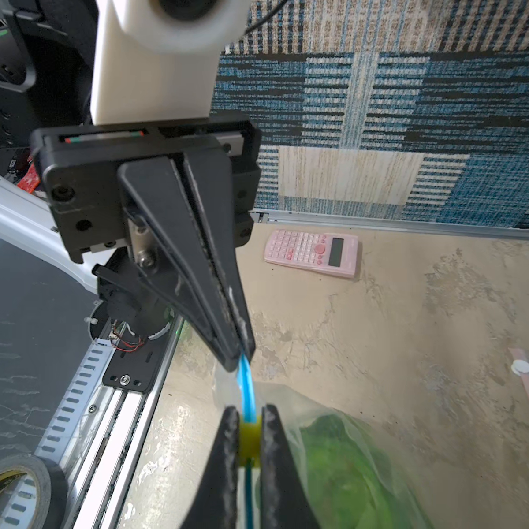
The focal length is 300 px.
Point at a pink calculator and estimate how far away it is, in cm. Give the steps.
Location: (321, 252)
Endpoints: (265, 246), (356, 257)
Size in pixels = √((356 − 265)² + (257 − 246)²) = 92 px
Physical size ≈ 15.5 cm
Distance = focal length × physical size ÷ size in pixels = 300 × 15.5 ÷ 92 = 50.5 cm
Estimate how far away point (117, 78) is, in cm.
11.1
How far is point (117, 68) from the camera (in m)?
0.108
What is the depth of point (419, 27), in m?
0.397
